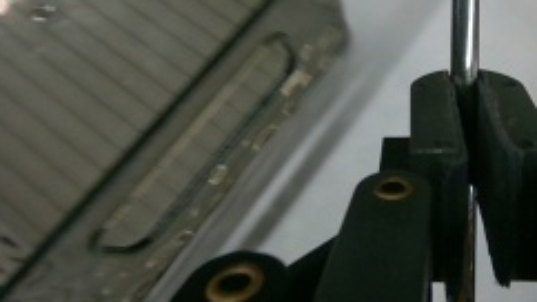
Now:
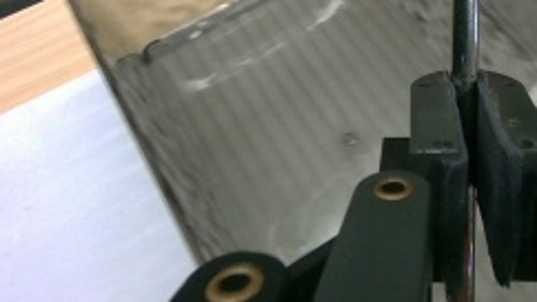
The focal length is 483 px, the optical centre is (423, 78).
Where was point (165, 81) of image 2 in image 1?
out of view
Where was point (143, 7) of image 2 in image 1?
out of view
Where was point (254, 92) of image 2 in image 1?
out of view
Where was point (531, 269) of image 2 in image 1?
on the gripper
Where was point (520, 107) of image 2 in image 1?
on the gripper
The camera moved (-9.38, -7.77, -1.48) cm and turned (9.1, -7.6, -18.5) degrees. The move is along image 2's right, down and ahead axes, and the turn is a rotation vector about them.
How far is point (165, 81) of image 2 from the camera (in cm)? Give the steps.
Same point in image 1: out of view, so can't triangulate
Estimated depth ≈ 28.4 cm
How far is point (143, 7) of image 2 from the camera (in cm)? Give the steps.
Same point in image 1: out of view, so can't triangulate
Estimated depth ≈ 27.9 cm
